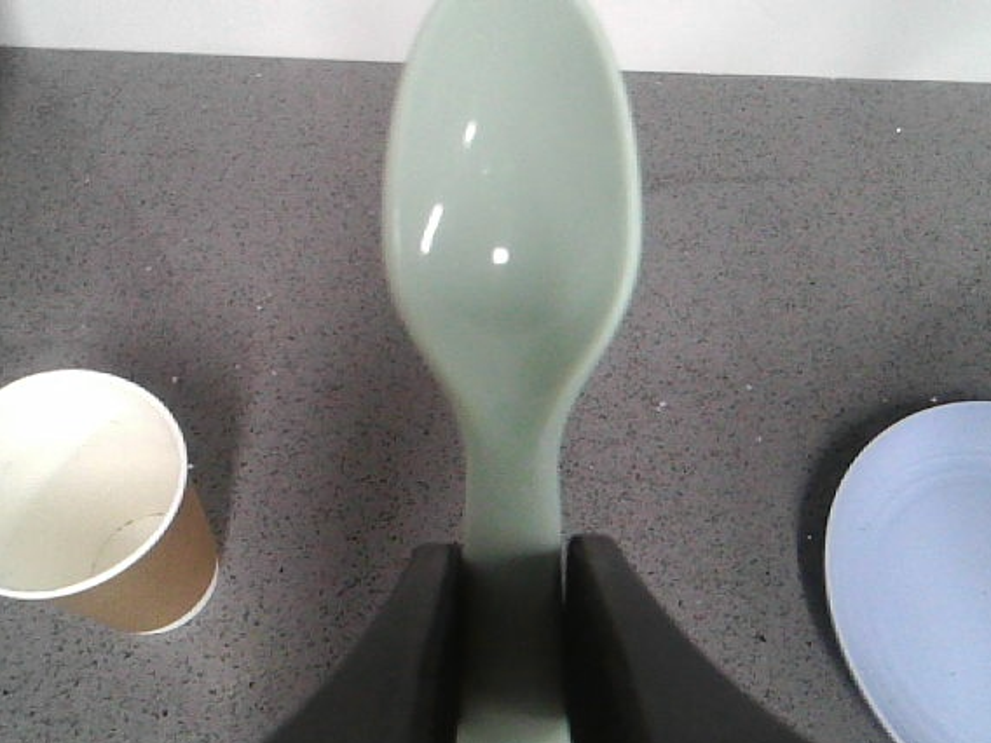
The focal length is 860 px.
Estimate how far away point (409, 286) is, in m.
0.134
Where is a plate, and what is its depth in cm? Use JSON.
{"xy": [956, 524], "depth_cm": 46.5}
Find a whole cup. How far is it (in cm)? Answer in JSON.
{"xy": [88, 522], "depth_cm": 40.1}
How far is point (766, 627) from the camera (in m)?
0.442
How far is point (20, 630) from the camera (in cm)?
41.5
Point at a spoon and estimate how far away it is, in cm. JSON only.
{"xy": [512, 208], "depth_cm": 14.8}
